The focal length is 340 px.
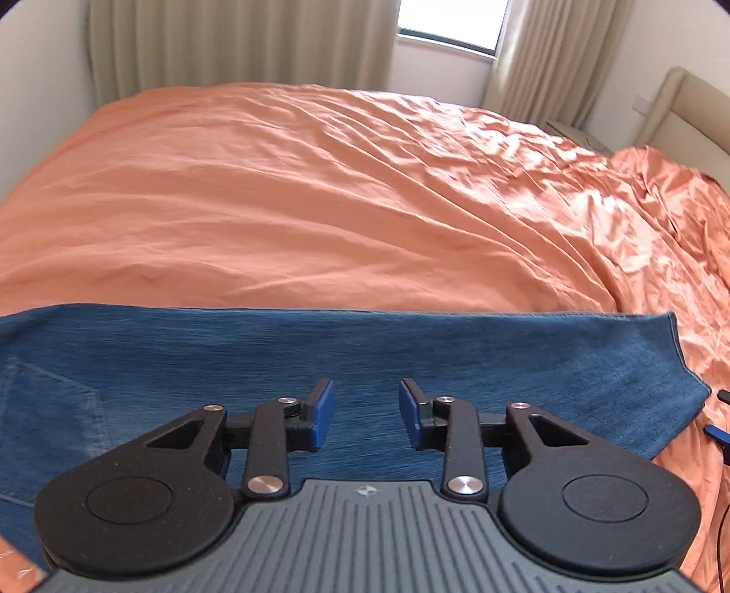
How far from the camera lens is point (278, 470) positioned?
6.6 cm

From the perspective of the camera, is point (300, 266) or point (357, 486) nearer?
point (357, 486)

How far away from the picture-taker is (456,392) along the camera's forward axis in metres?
0.285

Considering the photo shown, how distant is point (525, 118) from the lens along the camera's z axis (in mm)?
1414

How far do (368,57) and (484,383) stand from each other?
1426mm

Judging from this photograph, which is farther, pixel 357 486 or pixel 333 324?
pixel 333 324

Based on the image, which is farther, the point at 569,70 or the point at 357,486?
the point at 569,70

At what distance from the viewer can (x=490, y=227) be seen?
0.452 m

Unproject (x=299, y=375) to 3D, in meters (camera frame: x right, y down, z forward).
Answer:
(-0.051, 0.053, 0.266)

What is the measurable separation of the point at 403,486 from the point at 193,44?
63.88 inches

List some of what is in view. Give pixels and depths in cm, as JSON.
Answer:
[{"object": "pants", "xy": [410, 351], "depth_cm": 30.4}]

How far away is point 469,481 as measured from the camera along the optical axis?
62mm

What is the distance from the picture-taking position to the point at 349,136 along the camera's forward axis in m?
0.581

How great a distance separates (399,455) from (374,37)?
149.5cm

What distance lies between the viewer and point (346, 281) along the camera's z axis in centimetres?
34.6

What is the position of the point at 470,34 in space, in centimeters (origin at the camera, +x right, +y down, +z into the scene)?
(53.7, -137.8, 125.7)

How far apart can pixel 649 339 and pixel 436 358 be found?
14.10 inches

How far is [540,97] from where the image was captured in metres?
1.322
